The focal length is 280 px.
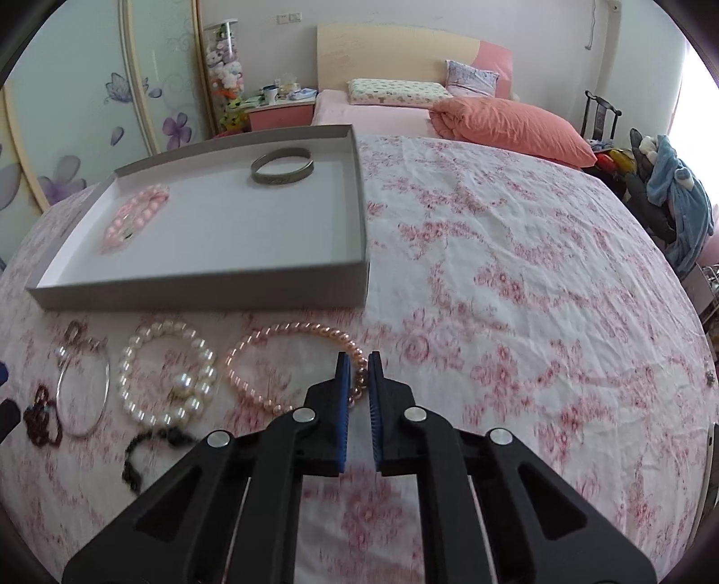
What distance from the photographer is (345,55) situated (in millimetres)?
1392

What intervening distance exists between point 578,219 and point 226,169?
0.380 meters

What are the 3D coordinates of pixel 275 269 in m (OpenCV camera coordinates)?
(-0.037, -0.010, 0.119)

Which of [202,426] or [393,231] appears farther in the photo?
[393,231]

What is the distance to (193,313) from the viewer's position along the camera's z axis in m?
0.143

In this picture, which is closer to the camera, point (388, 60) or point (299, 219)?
point (299, 219)

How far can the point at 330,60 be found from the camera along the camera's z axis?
1.419 meters

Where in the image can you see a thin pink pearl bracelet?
[292, 360]

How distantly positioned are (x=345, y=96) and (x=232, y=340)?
1.852 meters

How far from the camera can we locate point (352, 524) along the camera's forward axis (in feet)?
0.271

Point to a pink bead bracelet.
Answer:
(135, 216)

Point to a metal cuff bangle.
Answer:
[282, 172]

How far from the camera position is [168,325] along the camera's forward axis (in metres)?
0.135

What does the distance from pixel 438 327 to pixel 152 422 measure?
0.160 metres

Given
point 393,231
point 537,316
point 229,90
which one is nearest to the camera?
point 537,316

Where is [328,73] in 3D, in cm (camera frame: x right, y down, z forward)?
(-21.3, -152.5, 149.3)

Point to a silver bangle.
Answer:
[84,391]

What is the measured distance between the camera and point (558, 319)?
144 millimetres

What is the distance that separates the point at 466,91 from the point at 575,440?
2.099 metres

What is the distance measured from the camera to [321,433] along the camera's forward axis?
0.238 feet

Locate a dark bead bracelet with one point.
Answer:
(148, 449)

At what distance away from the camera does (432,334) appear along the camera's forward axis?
0.140 metres

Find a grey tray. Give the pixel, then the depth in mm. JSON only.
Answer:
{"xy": [202, 288], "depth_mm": 125}
